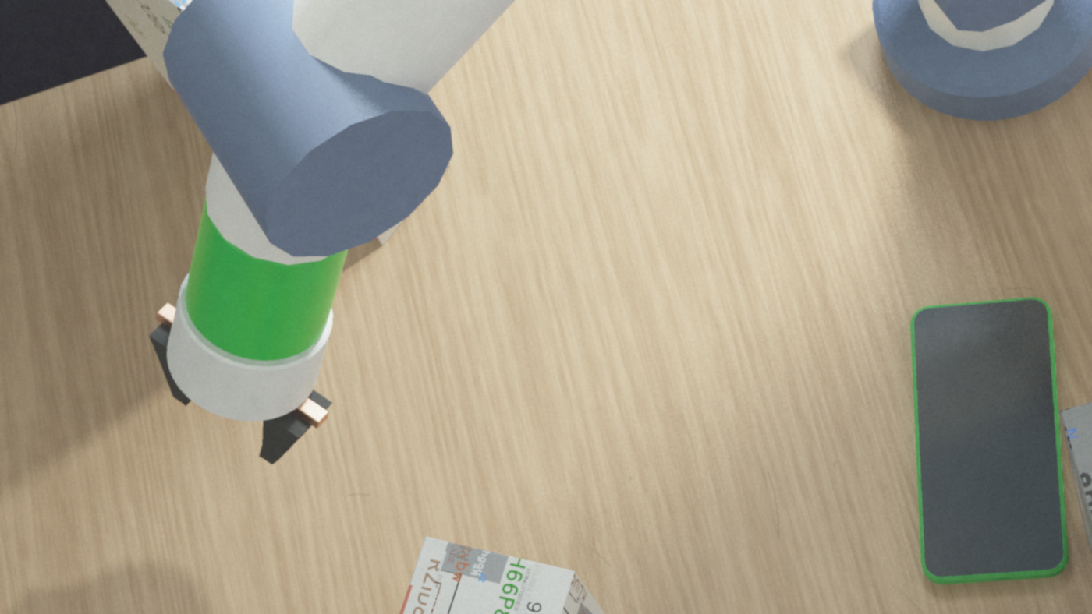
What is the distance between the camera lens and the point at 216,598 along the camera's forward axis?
1558 mm

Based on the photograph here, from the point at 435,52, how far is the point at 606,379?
33.4cm

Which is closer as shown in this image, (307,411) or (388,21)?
(388,21)

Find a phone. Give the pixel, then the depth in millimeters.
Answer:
[988, 442], 1482 millimeters

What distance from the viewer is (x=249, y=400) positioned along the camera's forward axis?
1416 mm

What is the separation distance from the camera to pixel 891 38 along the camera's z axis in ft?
5.108

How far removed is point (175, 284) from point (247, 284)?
29.3 centimetres

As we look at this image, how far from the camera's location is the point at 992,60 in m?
1.538

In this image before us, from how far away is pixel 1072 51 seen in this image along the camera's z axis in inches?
60.25

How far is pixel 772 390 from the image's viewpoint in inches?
60.25

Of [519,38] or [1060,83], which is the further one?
[519,38]

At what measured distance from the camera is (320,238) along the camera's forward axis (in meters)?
1.306

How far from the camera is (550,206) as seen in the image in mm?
1605

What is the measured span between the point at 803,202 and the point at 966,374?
0.138m

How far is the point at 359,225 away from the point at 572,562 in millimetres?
283

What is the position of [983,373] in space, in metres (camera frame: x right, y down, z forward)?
(0.224, 0.034, 1.498)

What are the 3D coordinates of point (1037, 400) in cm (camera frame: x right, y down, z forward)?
(25.0, 4.8, 148.5)

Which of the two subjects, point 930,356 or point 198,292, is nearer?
point 198,292
